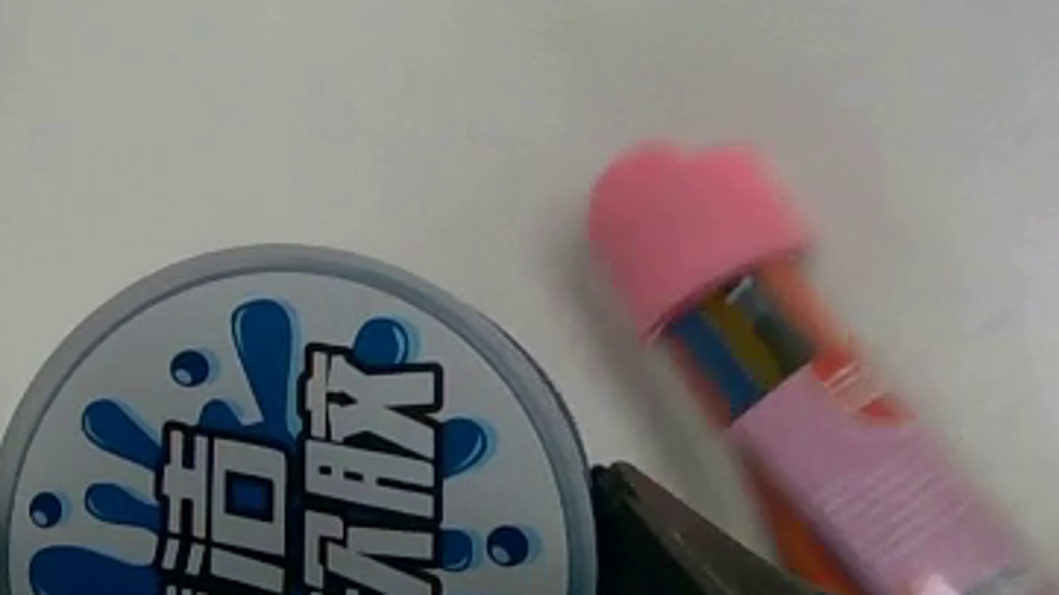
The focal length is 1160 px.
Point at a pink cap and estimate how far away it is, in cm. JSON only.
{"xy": [684, 218], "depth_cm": 24.3}
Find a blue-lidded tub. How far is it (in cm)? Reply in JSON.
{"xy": [291, 537], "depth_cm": 11.3}
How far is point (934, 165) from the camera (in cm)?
26.3
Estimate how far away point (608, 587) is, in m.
0.137
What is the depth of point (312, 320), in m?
0.115
